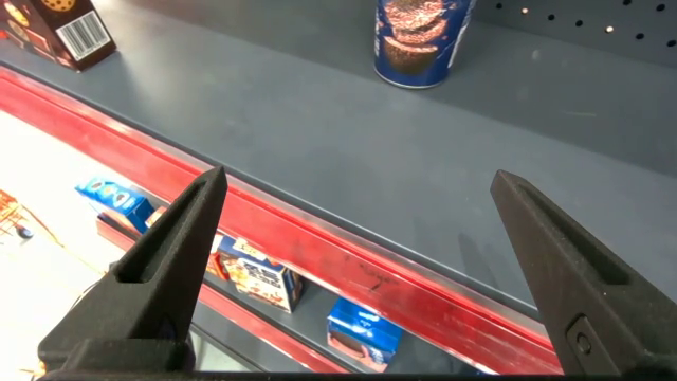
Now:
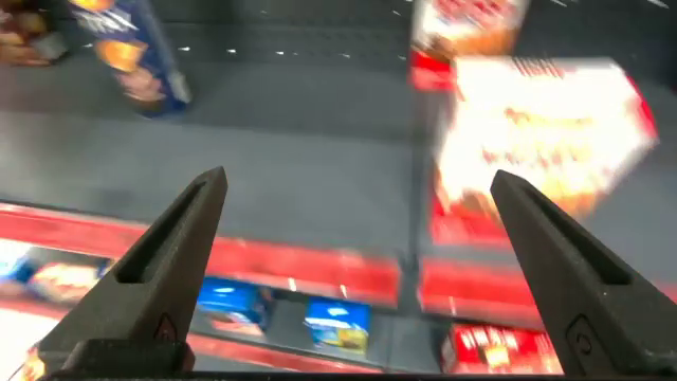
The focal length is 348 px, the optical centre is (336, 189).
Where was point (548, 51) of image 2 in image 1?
out of view
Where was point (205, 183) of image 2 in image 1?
on the gripper
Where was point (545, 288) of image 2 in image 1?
on the gripper
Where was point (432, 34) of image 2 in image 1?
out of view
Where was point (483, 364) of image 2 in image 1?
out of view
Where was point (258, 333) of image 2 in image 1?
[376, 366]
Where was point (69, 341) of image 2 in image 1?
on the gripper
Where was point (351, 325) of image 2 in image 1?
out of view
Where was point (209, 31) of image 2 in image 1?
out of view
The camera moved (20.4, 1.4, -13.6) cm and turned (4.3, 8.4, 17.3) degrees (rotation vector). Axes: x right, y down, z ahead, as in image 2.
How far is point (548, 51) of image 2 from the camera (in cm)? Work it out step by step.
In image 1: out of view, so can't triangulate
Depth ≈ 44.0 cm
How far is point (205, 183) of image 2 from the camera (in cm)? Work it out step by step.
In image 1: it moves with the camera, so can't triangulate
Depth ≈ 10.8 cm
